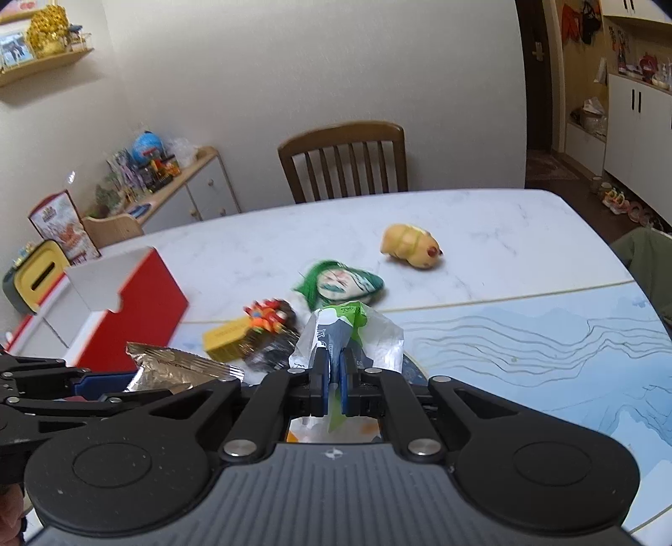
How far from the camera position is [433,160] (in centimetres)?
107.1

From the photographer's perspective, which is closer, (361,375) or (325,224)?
(361,375)

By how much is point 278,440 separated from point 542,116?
109.20 inches

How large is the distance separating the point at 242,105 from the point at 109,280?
2.816ft

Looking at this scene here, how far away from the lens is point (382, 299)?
1.125 feet

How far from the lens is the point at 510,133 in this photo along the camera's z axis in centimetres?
93.3

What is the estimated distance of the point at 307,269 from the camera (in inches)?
16.55

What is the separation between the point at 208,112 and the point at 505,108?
1085mm

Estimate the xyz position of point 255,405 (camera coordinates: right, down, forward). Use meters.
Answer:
(-0.019, 0.030, 0.075)

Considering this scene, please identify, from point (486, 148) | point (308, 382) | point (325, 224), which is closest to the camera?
point (308, 382)

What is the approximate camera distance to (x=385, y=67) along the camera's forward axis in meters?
0.87

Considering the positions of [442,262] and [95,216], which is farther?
[95,216]

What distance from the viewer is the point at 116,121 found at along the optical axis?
880 millimetres

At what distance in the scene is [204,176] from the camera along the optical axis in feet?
3.20

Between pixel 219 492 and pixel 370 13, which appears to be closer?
pixel 219 492

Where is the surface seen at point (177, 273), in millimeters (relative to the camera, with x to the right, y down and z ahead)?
(-262, -19, 501)

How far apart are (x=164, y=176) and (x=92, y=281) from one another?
64.0 cm

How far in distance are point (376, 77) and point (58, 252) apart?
1.08 metres

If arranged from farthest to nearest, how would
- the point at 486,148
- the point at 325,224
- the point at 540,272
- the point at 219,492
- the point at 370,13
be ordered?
the point at 486,148 → the point at 370,13 → the point at 325,224 → the point at 540,272 → the point at 219,492

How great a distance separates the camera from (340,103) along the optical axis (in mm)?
974

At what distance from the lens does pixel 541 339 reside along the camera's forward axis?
0.827 feet

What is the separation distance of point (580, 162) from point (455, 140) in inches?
55.53

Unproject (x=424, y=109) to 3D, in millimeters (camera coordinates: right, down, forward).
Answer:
(322, -606, 951)
